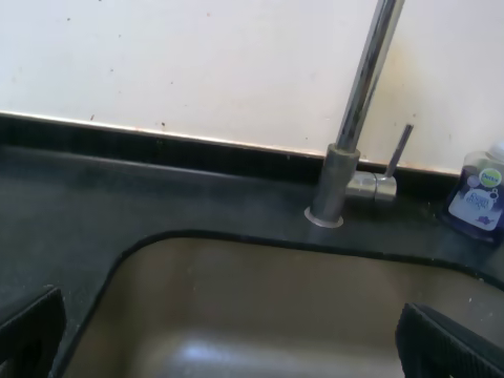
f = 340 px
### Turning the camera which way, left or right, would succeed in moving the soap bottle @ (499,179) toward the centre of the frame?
right

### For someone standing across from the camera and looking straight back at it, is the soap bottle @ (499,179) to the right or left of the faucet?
left

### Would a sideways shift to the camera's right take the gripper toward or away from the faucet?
toward

